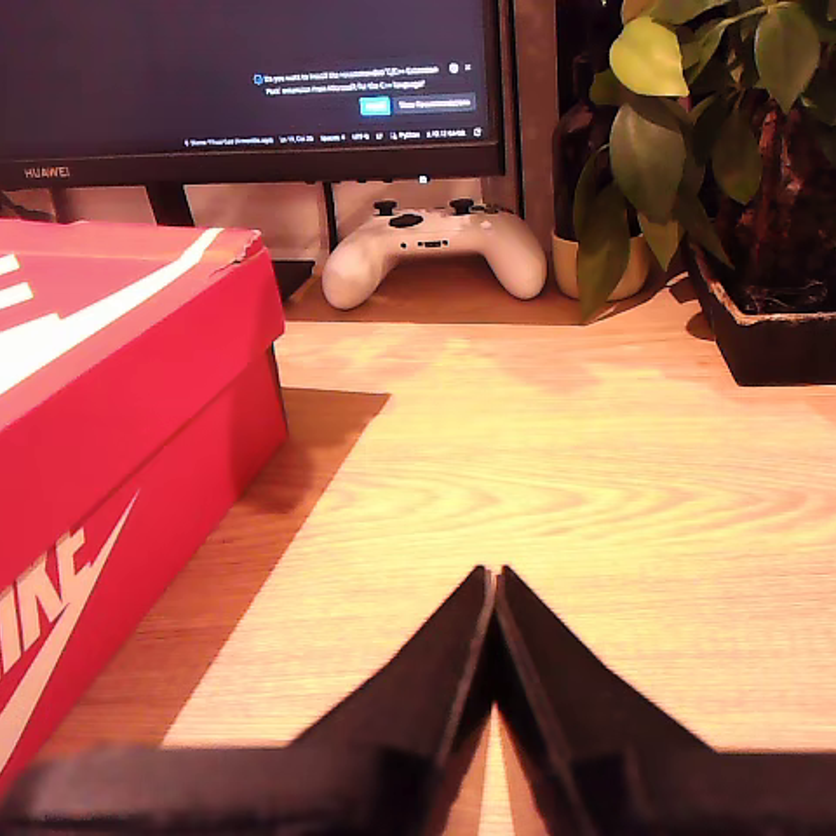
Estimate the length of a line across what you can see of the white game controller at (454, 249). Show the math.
Real size ≈ 14.5 cm
Edges: (329, 257), (536, 245)
Apparent size = √((536 − 329)² + (257 − 245)²) = 207 px
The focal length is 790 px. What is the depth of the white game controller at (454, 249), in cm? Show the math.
Depth = focal length × real size / apparent size = 790 × 14.5 / 207 = 55.3 cm
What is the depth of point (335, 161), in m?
0.43
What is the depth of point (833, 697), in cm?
25.8
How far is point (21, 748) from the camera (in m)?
0.26
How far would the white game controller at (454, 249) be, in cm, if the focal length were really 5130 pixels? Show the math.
Depth = focal length × real size / apparent size = 5130 × 14.5 / 207 = 359.3 cm
